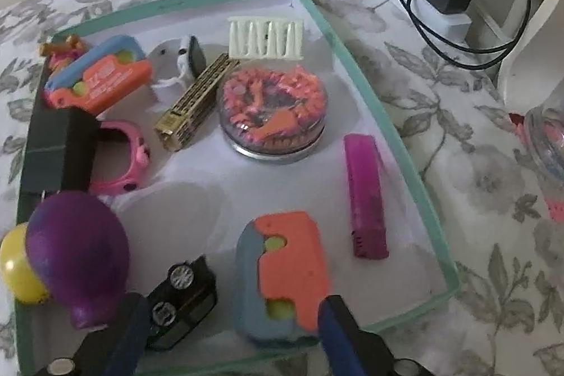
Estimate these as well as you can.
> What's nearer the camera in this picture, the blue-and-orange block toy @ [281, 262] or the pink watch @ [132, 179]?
the blue-and-orange block toy
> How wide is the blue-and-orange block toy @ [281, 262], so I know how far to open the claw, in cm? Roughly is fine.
about 4cm
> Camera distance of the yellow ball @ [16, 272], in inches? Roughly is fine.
about 6in
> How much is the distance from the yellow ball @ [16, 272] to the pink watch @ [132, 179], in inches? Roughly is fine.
about 3in
